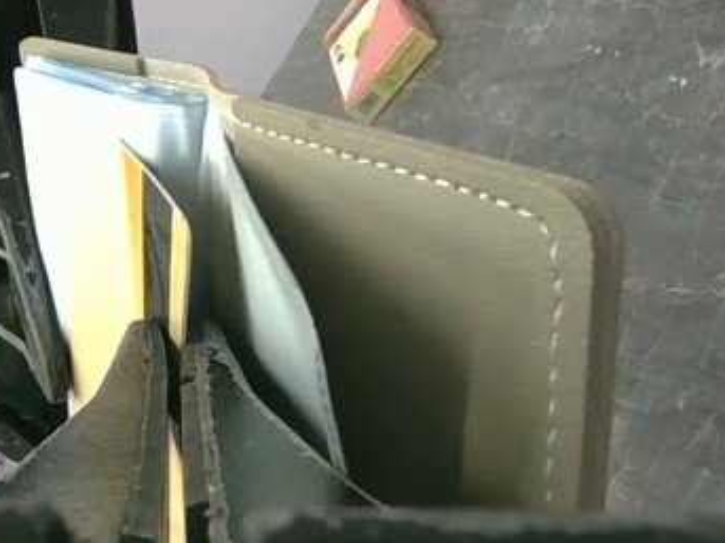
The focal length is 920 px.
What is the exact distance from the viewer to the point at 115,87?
142 millimetres

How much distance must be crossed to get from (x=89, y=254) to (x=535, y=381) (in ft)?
0.307

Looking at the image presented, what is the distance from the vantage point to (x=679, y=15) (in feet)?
1.270

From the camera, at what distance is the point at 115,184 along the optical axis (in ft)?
0.472

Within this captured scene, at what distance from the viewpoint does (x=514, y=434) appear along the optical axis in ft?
0.332

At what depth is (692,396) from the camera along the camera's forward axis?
300 millimetres

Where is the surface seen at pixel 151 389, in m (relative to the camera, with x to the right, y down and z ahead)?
(-0.025, 0.014, 0.107)

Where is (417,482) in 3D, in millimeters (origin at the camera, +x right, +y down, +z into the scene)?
(6, 26, 115)

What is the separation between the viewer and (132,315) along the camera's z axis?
0.492 feet

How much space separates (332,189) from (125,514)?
5.1 centimetres

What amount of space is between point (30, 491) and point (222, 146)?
0.058 meters

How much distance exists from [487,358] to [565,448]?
12mm

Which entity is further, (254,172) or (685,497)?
(685,497)

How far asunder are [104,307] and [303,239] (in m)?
0.059

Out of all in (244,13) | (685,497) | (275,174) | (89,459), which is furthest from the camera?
(244,13)

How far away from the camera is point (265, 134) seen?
11.7 cm

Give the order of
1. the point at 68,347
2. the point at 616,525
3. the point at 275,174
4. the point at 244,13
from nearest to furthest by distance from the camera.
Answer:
the point at 616,525, the point at 275,174, the point at 68,347, the point at 244,13

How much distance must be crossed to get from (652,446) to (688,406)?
16 mm

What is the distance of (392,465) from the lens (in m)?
0.119

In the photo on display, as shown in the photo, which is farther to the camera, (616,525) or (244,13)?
(244,13)

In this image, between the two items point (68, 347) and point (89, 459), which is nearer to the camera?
point (89, 459)

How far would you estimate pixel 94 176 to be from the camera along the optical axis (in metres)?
0.150

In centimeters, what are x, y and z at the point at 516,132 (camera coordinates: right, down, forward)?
(6.9, -6.5, 44.1)
